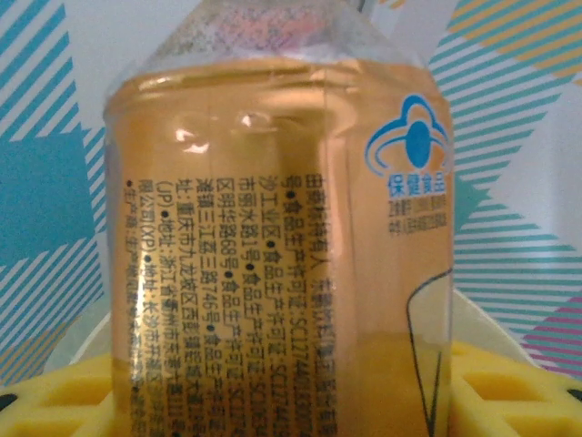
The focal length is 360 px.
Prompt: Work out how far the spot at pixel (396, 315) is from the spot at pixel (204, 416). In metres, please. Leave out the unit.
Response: 0.034

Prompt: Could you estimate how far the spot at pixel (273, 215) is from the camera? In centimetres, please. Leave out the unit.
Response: 5.2

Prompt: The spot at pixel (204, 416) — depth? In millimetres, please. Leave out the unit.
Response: 54

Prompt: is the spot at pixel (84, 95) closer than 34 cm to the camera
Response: Yep.

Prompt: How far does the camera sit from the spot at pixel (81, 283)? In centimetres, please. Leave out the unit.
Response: 28.5

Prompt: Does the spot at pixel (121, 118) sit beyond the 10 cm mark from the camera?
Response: Nope.

